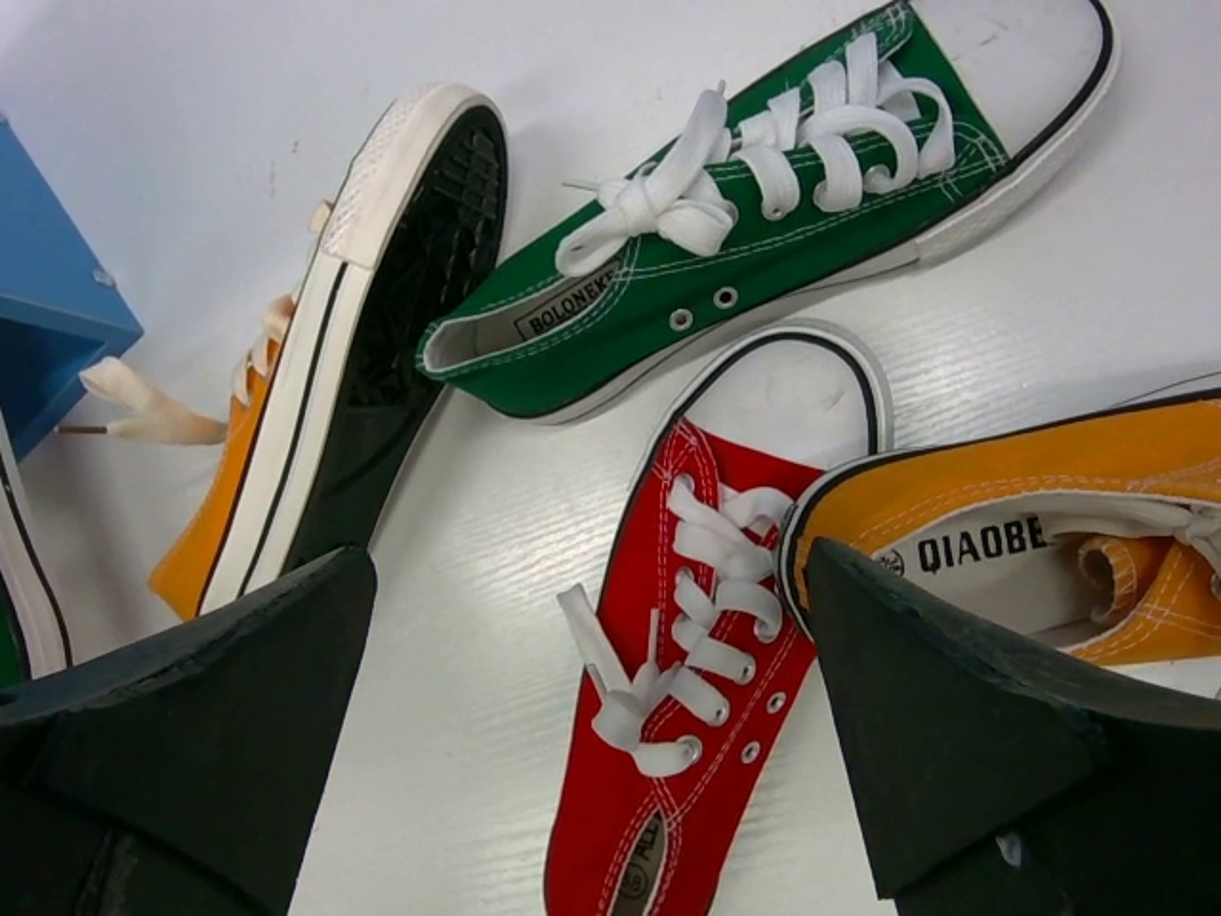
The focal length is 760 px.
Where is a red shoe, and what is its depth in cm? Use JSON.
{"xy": [676, 735], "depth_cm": 23.0}
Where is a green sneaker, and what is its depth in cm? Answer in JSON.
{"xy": [891, 142], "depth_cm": 22.6}
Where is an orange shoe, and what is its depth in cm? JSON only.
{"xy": [329, 409], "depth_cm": 25.9}
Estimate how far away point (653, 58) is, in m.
0.318
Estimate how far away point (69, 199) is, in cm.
40.2
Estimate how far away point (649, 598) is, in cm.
26.9
